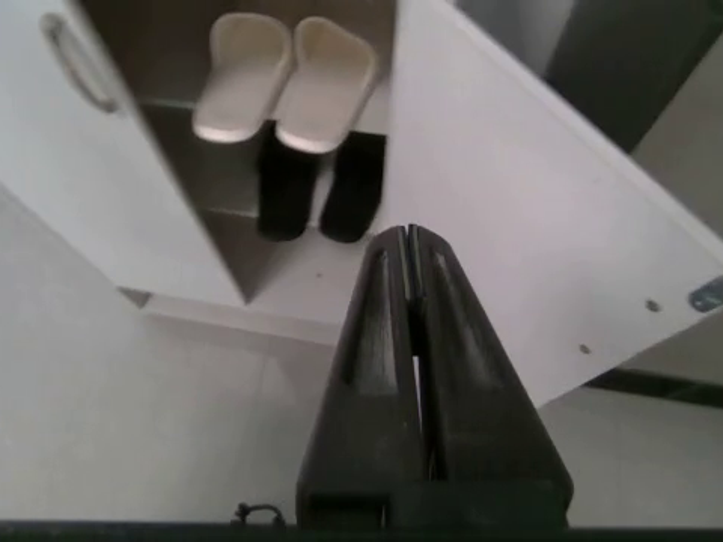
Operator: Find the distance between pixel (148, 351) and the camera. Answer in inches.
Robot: 41.6
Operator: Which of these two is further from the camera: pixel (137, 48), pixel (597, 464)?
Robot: pixel (597, 464)
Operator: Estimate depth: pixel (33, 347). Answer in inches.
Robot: 42.1
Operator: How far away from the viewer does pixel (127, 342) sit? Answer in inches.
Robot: 41.9
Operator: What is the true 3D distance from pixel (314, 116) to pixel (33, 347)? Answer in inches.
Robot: 35.6
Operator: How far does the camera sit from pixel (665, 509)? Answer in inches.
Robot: 37.8
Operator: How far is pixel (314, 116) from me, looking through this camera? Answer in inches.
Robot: 21.3
